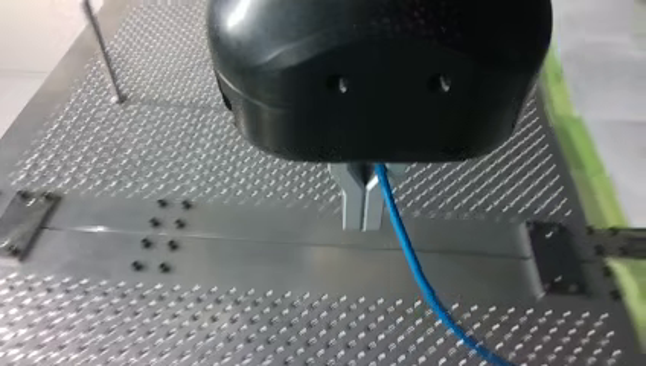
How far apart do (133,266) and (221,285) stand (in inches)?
3.98

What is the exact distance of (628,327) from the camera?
1.605 ft

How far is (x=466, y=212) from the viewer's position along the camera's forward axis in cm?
58.2

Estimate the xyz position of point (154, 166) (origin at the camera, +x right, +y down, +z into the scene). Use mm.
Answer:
(-230, -40, 614)

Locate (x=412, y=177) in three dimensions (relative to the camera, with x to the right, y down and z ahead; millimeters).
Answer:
(112, -26, 619)

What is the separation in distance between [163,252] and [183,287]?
5.4 centimetres

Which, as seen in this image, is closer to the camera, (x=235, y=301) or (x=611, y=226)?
(x=235, y=301)

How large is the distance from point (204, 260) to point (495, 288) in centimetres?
32.6

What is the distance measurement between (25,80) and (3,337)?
1.702 m

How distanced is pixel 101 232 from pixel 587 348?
545 mm

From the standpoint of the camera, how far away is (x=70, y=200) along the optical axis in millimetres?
573

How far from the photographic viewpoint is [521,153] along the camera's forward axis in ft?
2.151

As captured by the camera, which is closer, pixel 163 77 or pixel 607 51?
pixel 163 77

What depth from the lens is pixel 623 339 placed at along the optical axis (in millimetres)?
480

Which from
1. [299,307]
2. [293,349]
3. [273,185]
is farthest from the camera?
[273,185]

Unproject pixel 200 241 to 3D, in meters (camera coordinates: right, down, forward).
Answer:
(-0.149, 0.052, 0.540)

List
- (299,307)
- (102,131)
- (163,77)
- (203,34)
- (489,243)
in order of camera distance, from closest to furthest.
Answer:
1. (299,307)
2. (489,243)
3. (102,131)
4. (163,77)
5. (203,34)

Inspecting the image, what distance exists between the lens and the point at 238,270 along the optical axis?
0.516 meters

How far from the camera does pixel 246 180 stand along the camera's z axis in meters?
0.605

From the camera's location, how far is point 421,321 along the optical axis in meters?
0.485

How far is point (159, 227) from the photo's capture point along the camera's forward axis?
55.0 cm

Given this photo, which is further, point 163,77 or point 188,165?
point 163,77

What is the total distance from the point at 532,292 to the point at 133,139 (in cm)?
54.7
